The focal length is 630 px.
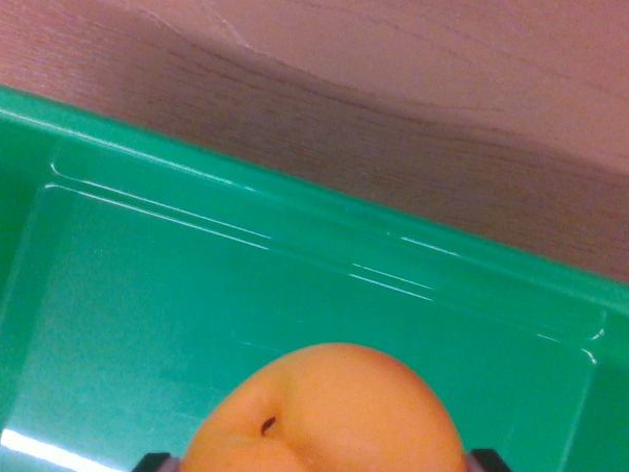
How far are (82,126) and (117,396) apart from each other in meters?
0.186

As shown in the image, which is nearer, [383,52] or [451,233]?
[451,233]

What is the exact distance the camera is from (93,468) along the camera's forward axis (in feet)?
1.216

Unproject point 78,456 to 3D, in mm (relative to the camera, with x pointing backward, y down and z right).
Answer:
(-370, 127, -136)

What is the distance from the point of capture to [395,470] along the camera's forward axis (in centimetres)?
12.2

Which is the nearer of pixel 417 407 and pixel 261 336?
pixel 417 407

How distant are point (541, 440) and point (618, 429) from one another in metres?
0.047

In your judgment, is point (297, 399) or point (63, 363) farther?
point (63, 363)

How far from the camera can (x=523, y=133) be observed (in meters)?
0.383

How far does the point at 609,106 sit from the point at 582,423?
19.1 cm

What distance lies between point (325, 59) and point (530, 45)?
12.2 centimetres

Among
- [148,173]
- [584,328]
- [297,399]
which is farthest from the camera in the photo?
[584,328]

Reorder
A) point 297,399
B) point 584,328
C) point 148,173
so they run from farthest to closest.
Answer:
point 584,328, point 148,173, point 297,399

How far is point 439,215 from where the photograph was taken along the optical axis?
383mm

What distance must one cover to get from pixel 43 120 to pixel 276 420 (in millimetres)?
166

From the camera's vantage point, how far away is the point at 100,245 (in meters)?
0.371

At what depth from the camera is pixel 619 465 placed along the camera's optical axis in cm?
34.3

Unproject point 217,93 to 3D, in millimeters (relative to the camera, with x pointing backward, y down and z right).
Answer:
(-377, -84, -57)

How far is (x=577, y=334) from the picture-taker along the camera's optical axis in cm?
37.7

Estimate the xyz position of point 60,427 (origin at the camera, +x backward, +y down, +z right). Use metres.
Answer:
(-0.370, 0.110, -0.146)

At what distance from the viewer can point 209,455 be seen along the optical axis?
0.426 ft

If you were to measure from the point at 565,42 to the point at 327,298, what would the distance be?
209 mm

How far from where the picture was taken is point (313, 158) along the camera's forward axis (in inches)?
14.95
